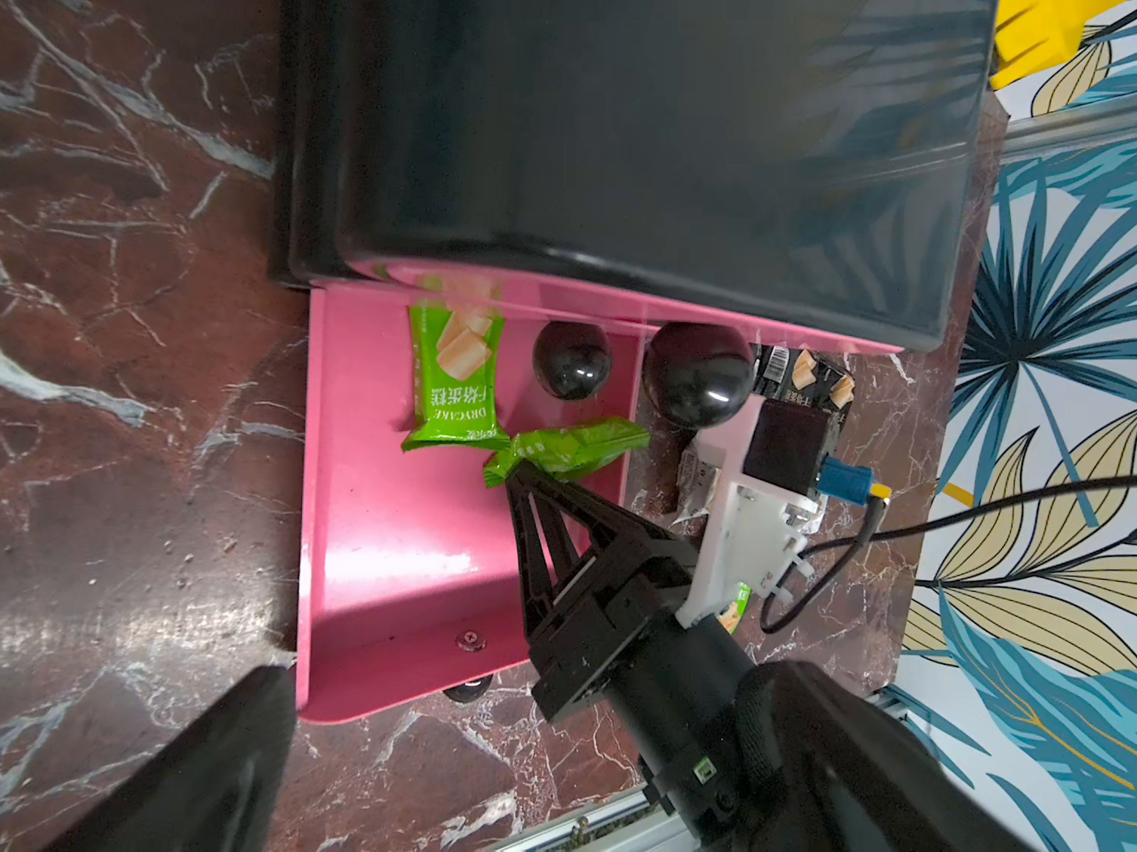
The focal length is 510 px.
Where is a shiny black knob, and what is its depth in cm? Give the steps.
Pixel: (570, 350)
Edge pixels: (534, 361), (611, 361)
Apparent span = 611 − 534 = 77 px
True span ≈ 2.9 cm
Depth = focal length × true span ÷ apparent span = 510 × 2.9 ÷ 77 = 19.2 cm
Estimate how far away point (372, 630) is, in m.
0.26
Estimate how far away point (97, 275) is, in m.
0.19
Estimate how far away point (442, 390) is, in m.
0.23
